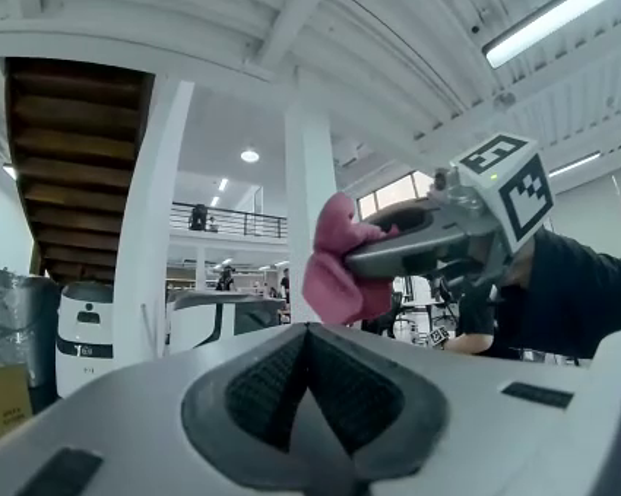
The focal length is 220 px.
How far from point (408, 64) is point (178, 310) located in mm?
2352

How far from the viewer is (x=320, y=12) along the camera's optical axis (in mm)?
890

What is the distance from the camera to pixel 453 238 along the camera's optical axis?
0.16m

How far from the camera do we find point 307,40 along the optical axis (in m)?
1.09

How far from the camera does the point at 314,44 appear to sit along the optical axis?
3.680 ft

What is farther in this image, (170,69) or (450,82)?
(450,82)

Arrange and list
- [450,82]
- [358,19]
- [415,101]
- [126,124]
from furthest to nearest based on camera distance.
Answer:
[415,101] → [450,82] → [126,124] → [358,19]

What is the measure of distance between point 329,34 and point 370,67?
1.445ft

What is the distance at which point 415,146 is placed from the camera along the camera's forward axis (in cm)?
220.4

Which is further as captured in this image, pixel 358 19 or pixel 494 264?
pixel 358 19

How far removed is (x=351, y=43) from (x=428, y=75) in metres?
0.74

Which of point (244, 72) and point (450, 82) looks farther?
point (450, 82)

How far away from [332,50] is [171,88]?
111.8 centimetres

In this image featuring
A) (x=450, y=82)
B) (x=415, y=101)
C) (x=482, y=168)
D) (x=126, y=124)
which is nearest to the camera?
(x=482, y=168)

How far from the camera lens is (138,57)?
2.606 ft

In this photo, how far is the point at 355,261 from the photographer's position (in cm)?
18.4

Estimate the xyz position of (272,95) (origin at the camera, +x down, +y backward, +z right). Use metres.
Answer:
(-1.042, -1.282, -0.260)

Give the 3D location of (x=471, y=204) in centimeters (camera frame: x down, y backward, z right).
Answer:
(-3.4, -16.7, 14.1)

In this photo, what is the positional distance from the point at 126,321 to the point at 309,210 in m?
1.01

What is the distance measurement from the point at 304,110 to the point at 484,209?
141.4cm

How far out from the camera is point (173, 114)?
1.09 meters

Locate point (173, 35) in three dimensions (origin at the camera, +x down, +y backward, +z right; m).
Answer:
(-1.205, -0.792, -0.804)

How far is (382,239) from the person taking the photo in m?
0.19
